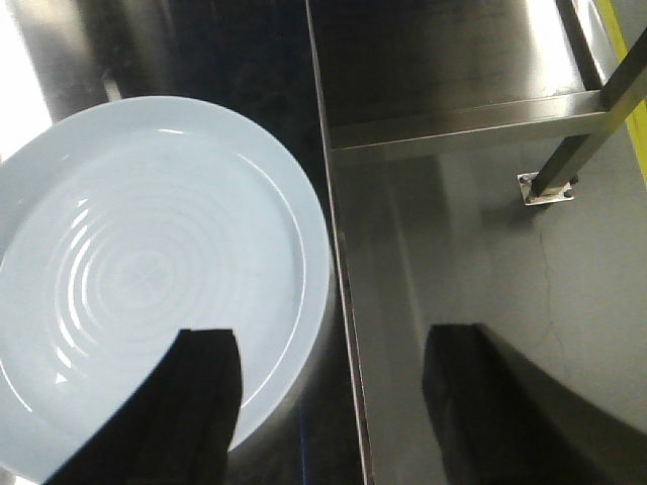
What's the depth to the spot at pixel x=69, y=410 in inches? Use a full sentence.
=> Relative to the camera, the spot at pixel x=69, y=410 sits at a depth of 9.0 inches.
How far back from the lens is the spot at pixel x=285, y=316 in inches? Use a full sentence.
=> The scene depth at the spot at pixel x=285, y=316 is 9.3 inches.
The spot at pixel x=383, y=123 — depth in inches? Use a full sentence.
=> From where the picture was taken, the spot at pixel x=383, y=123 is about 29.1 inches away.
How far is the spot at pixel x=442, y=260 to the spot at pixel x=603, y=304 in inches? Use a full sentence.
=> Taking depth into account, the spot at pixel x=442, y=260 and the spot at pixel x=603, y=304 are 12.7 inches apart.
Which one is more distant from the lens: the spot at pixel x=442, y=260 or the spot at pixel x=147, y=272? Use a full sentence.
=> Checking the spot at pixel x=442, y=260 against the spot at pixel x=147, y=272, the farther from the camera turns out to be the spot at pixel x=442, y=260.
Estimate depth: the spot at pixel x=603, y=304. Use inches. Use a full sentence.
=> In camera coordinates, the spot at pixel x=603, y=304 has a depth of 40.2 inches.
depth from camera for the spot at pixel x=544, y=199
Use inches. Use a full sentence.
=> The spot at pixel x=544, y=199 sits 40.2 inches from the camera.
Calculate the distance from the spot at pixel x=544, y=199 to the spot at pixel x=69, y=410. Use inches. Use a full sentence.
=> The segment joining the spot at pixel x=544, y=199 and the spot at pixel x=69, y=410 has a length of 38.4 inches.
